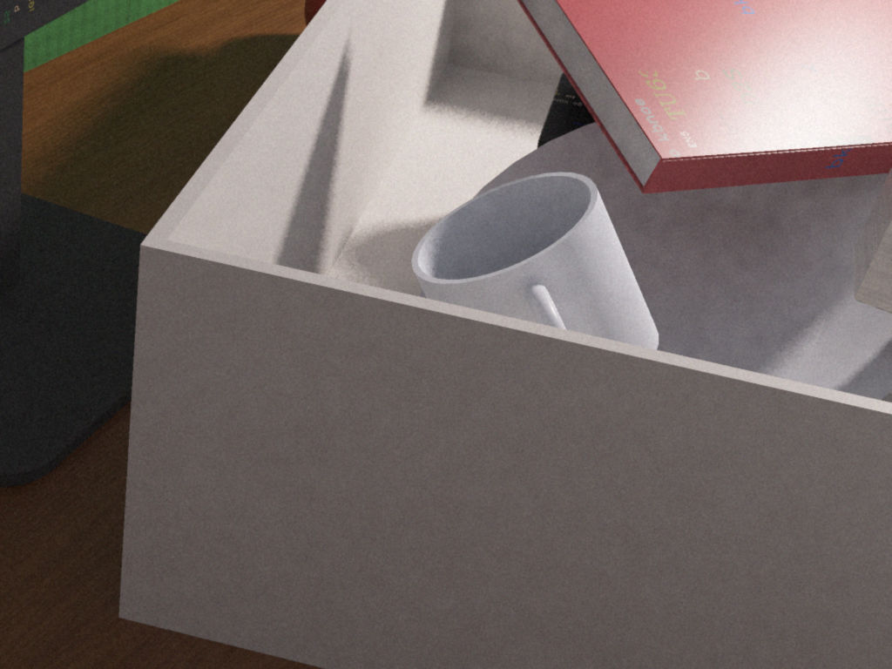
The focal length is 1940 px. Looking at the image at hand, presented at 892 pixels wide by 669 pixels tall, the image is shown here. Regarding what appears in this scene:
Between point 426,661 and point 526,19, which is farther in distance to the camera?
point 526,19

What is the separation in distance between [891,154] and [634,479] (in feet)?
1.07

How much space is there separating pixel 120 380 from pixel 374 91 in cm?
22.9

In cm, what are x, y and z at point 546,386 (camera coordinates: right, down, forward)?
(3.5, 1.8, 67.5)

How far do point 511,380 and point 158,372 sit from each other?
13.1 centimetres

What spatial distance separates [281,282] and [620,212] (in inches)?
14.32

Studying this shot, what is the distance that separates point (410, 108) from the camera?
45.69 inches

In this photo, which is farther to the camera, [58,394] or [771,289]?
[771,289]

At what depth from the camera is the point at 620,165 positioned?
3.333 feet

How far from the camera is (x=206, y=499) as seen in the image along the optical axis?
731 millimetres

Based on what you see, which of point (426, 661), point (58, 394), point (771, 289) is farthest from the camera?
point (771, 289)

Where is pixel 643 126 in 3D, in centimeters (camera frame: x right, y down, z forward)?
(8.8, -9.3, 86.7)

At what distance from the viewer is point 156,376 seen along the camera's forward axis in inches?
27.87

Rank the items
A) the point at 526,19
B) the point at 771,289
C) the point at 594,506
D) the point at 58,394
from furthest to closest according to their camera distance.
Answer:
1. the point at 526,19
2. the point at 771,289
3. the point at 58,394
4. the point at 594,506

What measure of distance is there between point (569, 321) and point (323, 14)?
0.19m

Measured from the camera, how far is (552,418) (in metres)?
0.68

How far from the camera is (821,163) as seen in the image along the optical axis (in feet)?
3.01

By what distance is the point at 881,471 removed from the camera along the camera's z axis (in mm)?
663

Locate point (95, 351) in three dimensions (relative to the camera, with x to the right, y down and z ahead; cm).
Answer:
(-16.5, 0.8, 91.1)

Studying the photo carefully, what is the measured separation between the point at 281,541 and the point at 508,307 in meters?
0.14

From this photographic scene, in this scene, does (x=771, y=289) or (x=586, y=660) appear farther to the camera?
(x=771, y=289)

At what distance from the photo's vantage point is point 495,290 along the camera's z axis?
80.3 cm

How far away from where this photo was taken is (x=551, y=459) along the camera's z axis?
689mm
